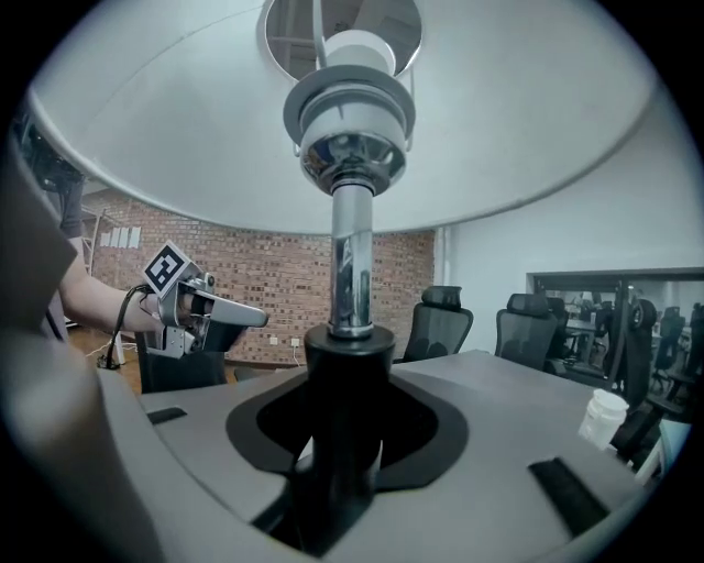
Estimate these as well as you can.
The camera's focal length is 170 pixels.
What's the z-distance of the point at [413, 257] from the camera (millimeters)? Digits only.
2308

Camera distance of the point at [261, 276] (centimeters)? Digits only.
175.6

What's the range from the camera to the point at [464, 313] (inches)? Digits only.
37.6

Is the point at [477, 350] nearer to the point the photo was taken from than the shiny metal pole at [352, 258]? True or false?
false

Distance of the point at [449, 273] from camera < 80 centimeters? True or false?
false

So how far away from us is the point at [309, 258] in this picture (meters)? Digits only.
1.910

